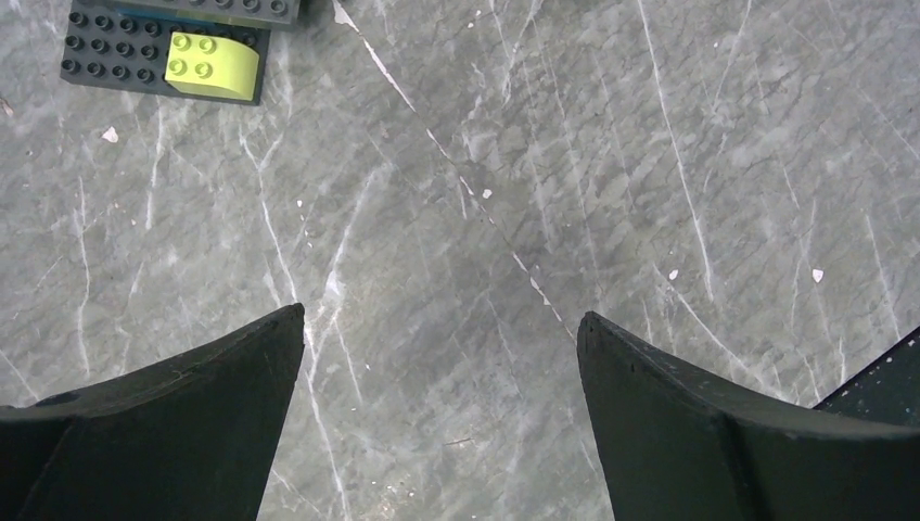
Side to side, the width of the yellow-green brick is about 4 centimeters.
